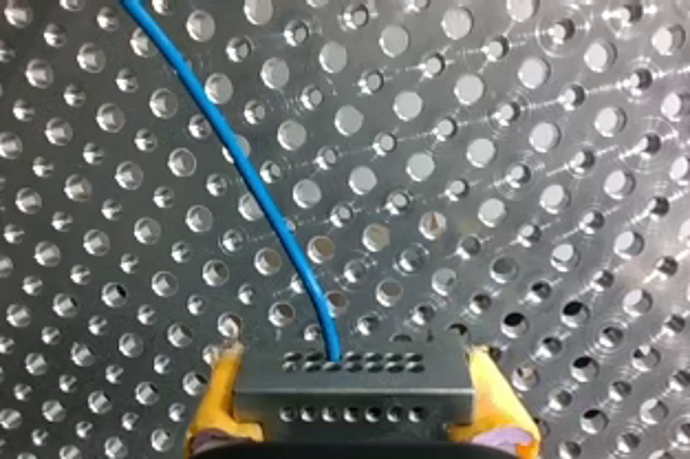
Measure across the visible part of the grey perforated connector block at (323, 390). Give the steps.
True span ≈ 4.1 cm
Opposite edges: (236, 390), (472, 390)
Apparent span = 472 - 236 = 236 px
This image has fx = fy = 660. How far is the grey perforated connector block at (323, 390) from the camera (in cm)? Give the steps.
Depth = focal length · true span / apparent span = 660 · 4.1 / 236 = 11.5 cm
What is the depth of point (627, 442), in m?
0.238
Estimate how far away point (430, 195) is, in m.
0.223
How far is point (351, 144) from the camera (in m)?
0.222
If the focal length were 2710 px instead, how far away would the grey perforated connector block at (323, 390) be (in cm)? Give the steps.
Depth = focal length · true span / apparent span = 2710 · 4.1 / 236 = 47.1 cm
